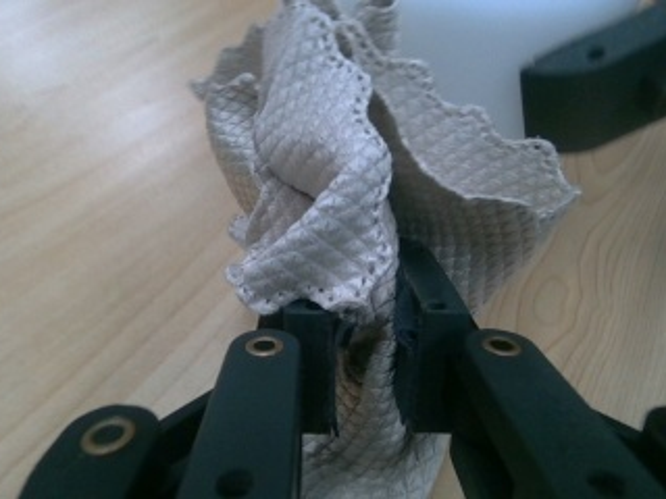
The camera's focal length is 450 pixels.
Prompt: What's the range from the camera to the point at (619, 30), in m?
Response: 0.080 meters.

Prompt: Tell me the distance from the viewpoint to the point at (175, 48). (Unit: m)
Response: Estimated at 0.287 meters.

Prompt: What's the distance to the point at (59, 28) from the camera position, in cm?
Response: Depth: 29.4 centimeters.

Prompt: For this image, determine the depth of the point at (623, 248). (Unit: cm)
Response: It's 20.9 centimeters away.

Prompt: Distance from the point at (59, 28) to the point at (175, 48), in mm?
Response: The distance is about 86 millimeters.

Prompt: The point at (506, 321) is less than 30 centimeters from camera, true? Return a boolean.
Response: true

